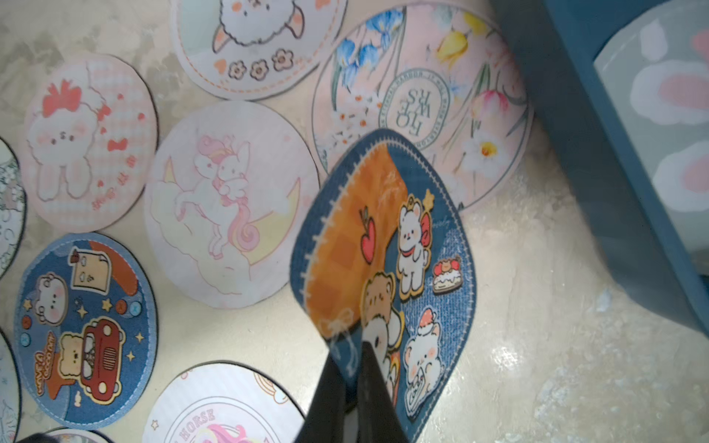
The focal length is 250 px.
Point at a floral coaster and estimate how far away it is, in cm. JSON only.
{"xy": [434, 85], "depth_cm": 20.6}
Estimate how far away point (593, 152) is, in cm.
13.7
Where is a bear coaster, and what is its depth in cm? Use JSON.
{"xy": [85, 312], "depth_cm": 25.5}
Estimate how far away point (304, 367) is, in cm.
21.5
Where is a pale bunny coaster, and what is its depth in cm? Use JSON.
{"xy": [89, 136], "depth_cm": 26.4}
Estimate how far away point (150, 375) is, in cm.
24.0
